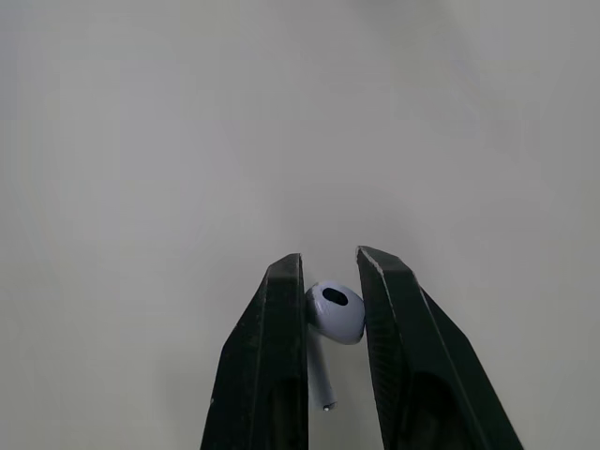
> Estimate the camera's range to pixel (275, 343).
66 millimeters
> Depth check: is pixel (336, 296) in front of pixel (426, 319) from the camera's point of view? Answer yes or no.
No
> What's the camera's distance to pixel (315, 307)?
85 millimeters
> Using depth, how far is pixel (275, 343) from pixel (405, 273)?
31 millimeters
